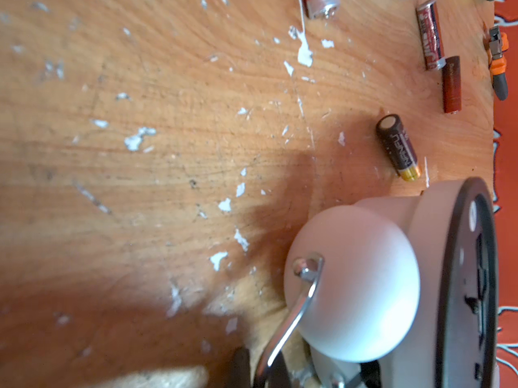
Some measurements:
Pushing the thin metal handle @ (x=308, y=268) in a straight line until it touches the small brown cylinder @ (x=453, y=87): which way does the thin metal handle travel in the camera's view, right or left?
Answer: right
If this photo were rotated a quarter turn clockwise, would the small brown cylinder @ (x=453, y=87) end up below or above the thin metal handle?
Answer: below
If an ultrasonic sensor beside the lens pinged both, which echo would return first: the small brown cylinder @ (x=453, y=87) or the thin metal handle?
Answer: the thin metal handle
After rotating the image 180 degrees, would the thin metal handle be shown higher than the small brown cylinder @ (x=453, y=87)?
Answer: yes
